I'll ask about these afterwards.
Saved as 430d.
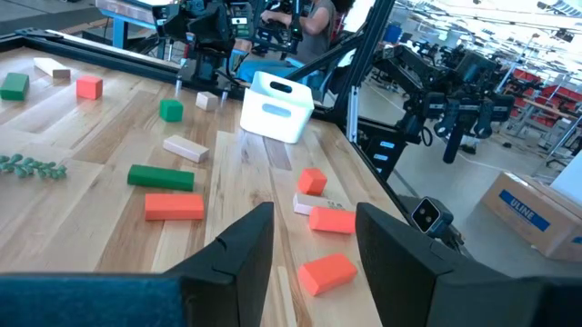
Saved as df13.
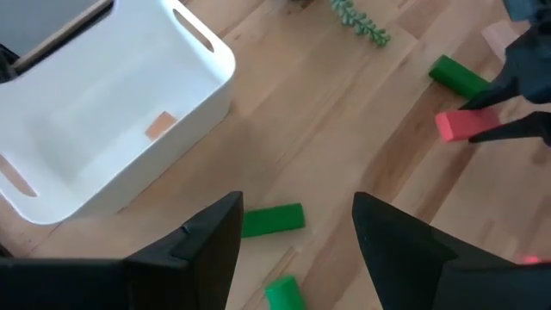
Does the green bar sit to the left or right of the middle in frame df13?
right
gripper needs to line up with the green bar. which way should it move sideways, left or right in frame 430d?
left
